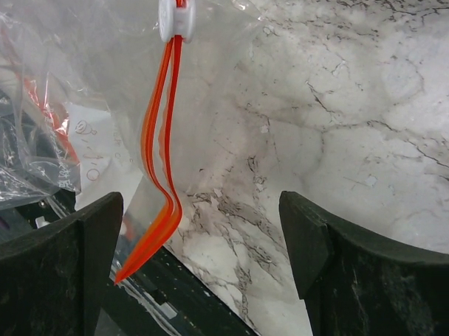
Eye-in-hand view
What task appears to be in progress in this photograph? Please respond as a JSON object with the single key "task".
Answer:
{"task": "opening or closing a clear zip bag"}
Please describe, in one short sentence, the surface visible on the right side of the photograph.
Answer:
It is a pale, marble-patterned surface with grey and brown veins.
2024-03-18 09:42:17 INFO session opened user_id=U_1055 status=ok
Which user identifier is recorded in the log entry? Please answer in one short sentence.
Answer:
The recorded user identifier is U_1055.
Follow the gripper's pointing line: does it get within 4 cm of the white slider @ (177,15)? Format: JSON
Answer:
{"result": false}
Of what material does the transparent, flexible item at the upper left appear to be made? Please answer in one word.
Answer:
Plastic
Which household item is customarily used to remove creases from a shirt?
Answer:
A clothes iron
